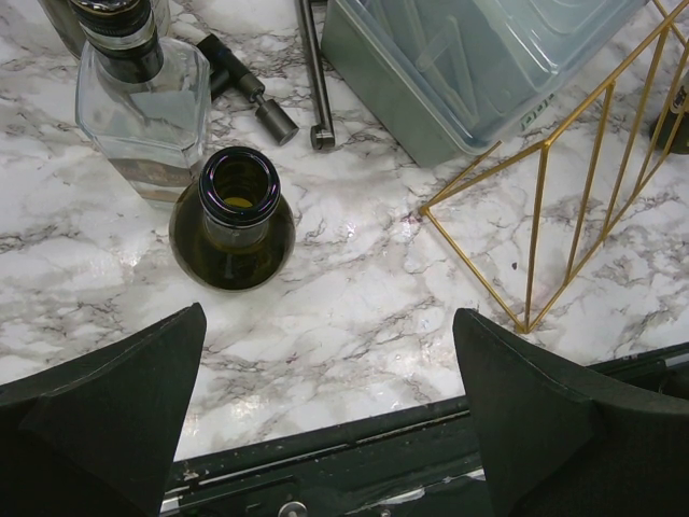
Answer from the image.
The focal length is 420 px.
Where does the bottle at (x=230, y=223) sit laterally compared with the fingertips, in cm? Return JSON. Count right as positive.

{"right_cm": -3.5}

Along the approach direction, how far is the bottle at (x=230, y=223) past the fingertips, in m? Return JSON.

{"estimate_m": 0.026}

